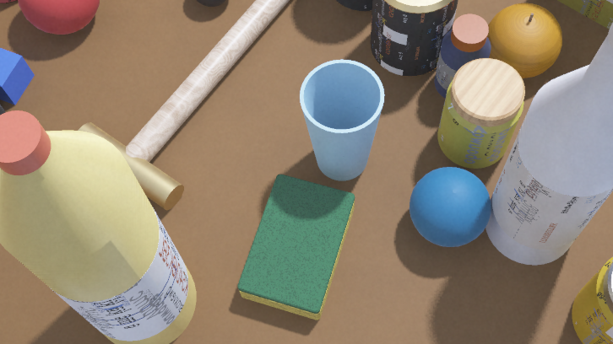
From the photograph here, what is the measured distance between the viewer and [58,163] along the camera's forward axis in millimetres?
434

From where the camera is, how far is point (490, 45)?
28.02 inches

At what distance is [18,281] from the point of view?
0.707m

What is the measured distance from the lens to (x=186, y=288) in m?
0.649

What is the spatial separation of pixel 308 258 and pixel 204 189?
125mm

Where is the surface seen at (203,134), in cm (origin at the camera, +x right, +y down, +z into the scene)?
(-9.6, -3.5, 75.9)

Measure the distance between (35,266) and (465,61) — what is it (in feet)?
1.325

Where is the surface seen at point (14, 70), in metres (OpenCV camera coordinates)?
(-0.275, -0.096, 0.759)

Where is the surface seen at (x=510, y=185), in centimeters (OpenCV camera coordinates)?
(15.1, 1.0, 61.1)

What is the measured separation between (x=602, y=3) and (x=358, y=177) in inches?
11.10

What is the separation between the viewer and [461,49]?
0.695 meters

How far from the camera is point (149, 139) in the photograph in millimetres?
731

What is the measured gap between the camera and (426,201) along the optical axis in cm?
65.9

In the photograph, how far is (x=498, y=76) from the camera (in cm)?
66.3

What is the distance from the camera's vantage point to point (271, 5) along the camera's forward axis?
0.788 metres
